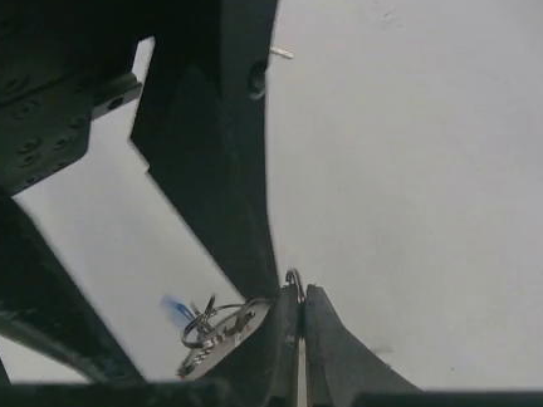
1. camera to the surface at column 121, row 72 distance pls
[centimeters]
The depth is 15.1 cm.
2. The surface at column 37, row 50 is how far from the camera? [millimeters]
About 108 mm.
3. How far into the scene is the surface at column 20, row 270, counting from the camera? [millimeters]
Somewhere near 100 mm.
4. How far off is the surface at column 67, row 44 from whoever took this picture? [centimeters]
The camera is 11.3 cm from the surface at column 67, row 44.
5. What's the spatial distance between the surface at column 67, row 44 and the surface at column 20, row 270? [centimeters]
Straight line: 5.0 cm.
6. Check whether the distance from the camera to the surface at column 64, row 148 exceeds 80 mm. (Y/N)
Y
